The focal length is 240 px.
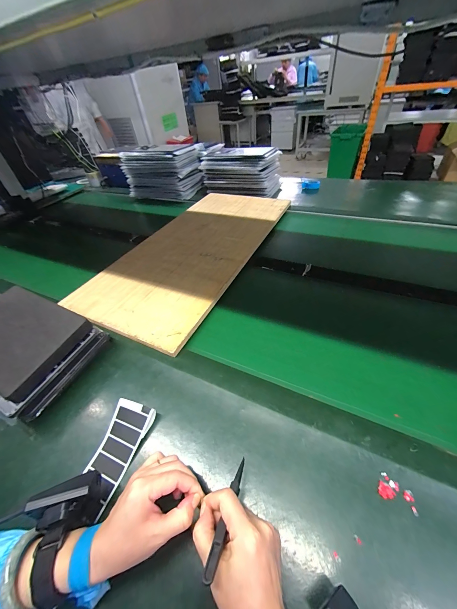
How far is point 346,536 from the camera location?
0.26 m

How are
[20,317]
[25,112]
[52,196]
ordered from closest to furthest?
[20,317] → [25,112] → [52,196]

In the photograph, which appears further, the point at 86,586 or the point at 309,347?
the point at 309,347

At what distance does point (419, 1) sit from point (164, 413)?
0.88 meters

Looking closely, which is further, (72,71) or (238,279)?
(72,71)

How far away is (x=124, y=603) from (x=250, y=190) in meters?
1.04

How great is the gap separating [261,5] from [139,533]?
891 millimetres

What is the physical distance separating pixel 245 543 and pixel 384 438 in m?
0.22

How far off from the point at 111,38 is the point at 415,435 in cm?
110.5

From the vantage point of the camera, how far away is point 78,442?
1.178 ft

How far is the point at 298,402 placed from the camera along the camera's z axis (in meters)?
0.36

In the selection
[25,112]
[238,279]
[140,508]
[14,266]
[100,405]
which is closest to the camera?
[140,508]

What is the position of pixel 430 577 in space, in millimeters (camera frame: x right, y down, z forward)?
(200, 270, 236)

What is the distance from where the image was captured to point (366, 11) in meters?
0.47

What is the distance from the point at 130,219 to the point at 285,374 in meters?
0.92

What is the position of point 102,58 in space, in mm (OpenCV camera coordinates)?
(-387, -758, 735)

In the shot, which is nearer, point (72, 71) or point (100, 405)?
point (100, 405)

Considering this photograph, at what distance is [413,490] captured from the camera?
0.909ft

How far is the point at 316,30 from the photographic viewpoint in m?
0.51

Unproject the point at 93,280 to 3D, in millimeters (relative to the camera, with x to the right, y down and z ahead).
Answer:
(-350, -63, 620)

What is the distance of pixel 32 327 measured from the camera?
42.4 centimetres

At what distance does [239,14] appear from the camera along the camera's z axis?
1.698 ft

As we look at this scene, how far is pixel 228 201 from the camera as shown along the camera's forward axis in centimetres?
90.0
